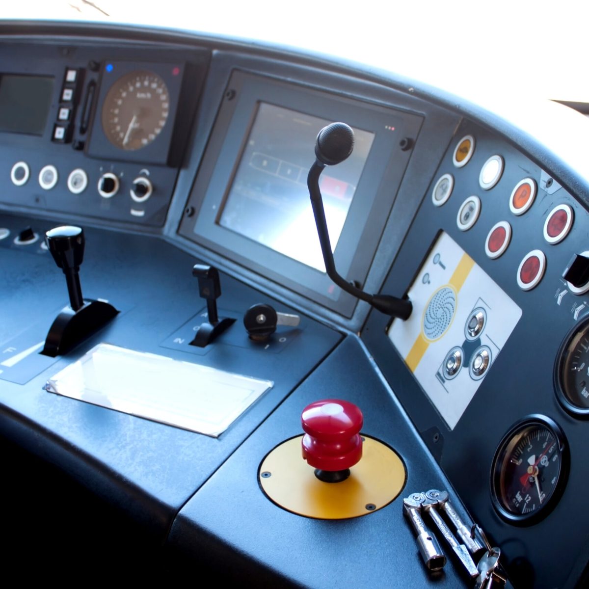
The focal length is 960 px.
Input: Can I get the width of the small black switch lever seen at <77, 307> (centimeters)? Leave out the unit.
Output: 5.8
Input: Do you know how wide the screen bezel seen at <361, 205> is (centimeters)? Leave out the unit.
Output: 28.4
Input: I need to know which of the red gauge needle seen at <535, 464> and the small black switch lever seen at <77, 307> is farther from the camera.
Output: small black switch lever
Input: How far does the yellow mounting plate extend at its longest (centimeters)? Leave out the unit.
Output: 14.8
Input: What would the red gauge needle seen at <535, 464> measure tip to tip (centimeters)? Leave out the unit.
Output: 4.8
